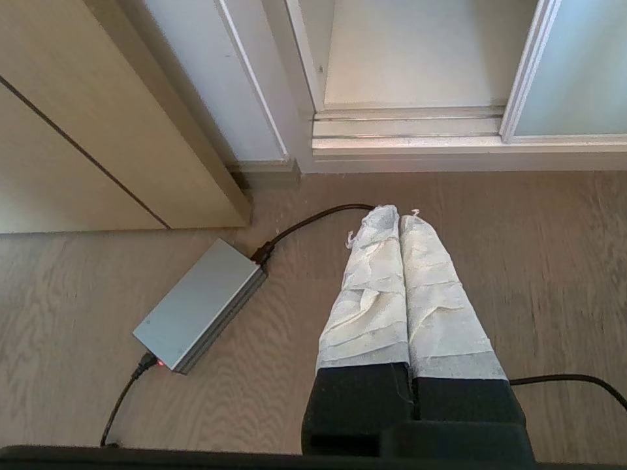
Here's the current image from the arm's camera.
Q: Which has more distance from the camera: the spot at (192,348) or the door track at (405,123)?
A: the door track at (405,123)
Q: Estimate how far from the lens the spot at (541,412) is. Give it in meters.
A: 0.608m
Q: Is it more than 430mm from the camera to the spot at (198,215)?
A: yes
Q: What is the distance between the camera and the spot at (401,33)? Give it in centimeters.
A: 89.2cm
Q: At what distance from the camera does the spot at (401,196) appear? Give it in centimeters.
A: 80.7cm
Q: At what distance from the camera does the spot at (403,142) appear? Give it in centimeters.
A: 77.7cm
